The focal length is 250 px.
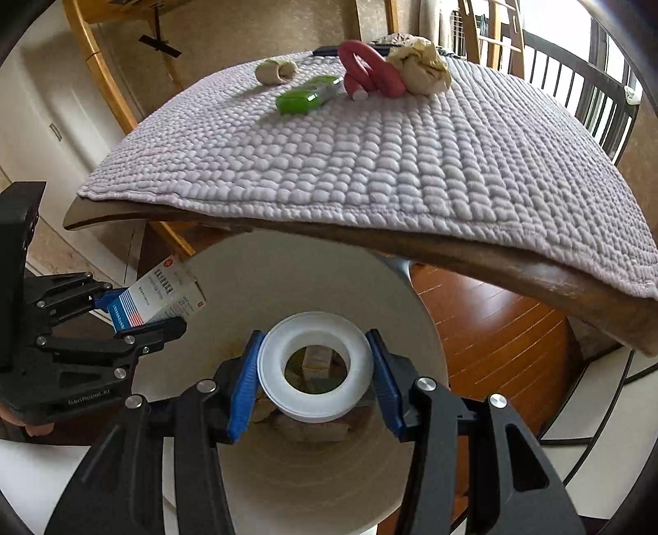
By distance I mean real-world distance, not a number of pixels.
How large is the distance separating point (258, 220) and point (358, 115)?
0.113 metres

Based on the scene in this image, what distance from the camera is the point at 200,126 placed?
0.205m

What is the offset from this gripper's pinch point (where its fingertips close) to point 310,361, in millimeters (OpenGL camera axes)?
(-9, -77, -197)

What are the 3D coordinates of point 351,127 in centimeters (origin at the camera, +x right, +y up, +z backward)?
(2.4, 10.0, -14.8)

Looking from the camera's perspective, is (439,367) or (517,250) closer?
(517,250)

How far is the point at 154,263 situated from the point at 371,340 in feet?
5.100

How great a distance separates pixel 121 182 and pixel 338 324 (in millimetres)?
252

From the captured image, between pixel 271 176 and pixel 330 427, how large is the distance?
1.055 ft

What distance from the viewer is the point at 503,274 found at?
8.9cm

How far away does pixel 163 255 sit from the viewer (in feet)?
4.291

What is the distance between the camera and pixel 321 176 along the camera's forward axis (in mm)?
125

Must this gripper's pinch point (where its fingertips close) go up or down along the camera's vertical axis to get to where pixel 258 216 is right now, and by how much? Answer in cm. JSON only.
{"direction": "up", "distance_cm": 6.6}

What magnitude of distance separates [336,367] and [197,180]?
0.281 metres

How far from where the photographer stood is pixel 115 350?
0.345ft

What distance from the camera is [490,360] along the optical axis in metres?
0.768

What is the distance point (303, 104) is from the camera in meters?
0.162

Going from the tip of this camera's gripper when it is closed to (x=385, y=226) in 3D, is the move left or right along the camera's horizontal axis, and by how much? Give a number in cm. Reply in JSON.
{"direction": "right", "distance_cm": 2.9}

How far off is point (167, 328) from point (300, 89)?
20.7 cm

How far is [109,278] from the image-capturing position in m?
1.053

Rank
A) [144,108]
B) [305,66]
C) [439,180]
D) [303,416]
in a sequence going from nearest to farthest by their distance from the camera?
[303,416] < [439,180] < [305,66] < [144,108]

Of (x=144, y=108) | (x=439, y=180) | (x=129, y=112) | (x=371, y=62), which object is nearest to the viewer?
(x=439, y=180)

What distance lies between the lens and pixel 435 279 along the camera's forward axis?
98.1cm

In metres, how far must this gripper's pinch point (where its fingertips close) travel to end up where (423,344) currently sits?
0.080

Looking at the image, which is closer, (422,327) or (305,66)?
(422,327)

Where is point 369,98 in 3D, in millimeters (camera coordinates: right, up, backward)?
(45, 151, -173)

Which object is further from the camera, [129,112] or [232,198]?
[129,112]

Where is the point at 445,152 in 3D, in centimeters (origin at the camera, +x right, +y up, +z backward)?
(7.6, 7.3, -12.3)
